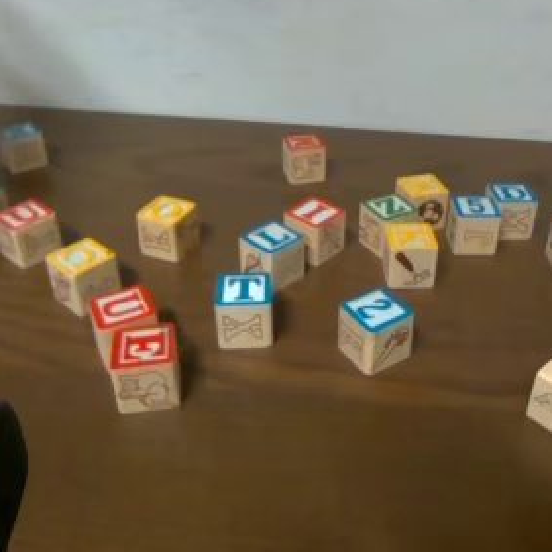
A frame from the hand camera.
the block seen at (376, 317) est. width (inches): 1.8
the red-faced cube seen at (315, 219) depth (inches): 16.3
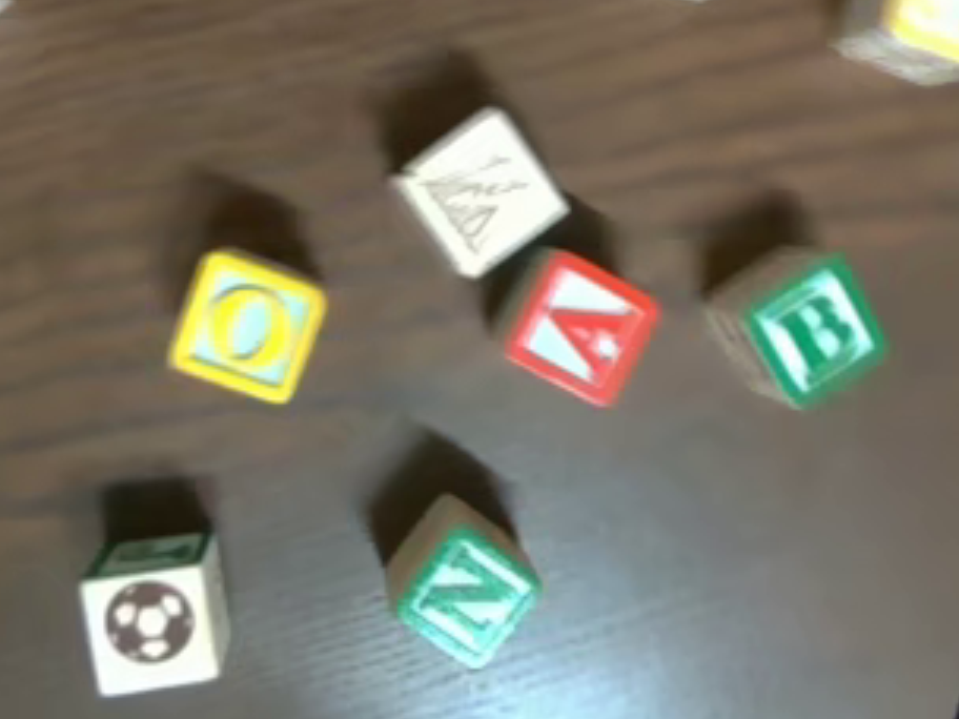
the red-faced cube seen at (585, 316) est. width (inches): 1.4
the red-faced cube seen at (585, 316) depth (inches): 9.9
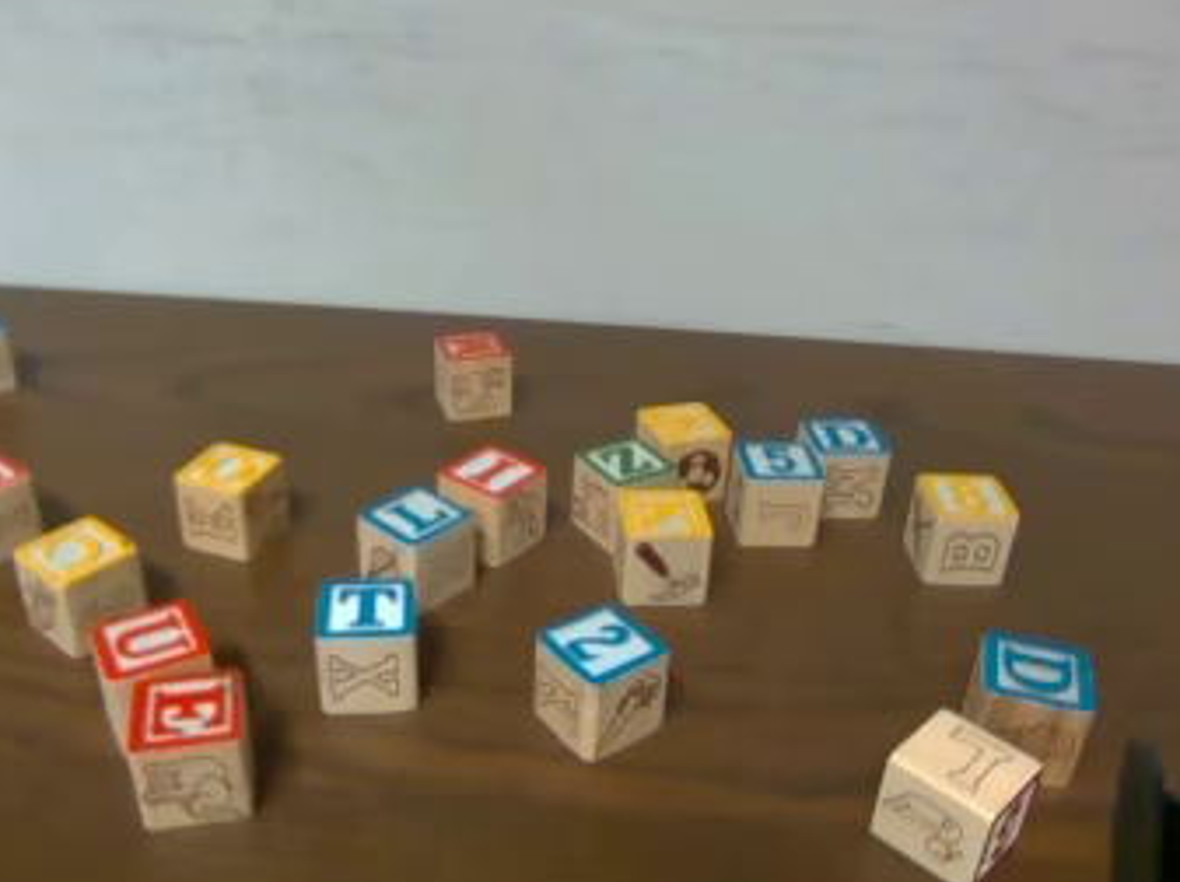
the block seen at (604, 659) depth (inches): 13.1
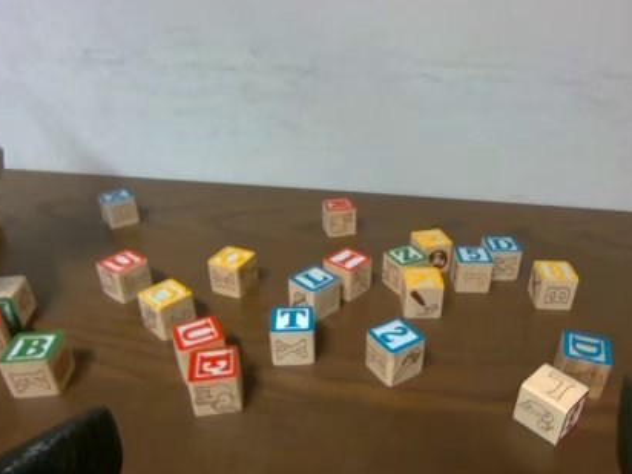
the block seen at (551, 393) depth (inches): 11.8
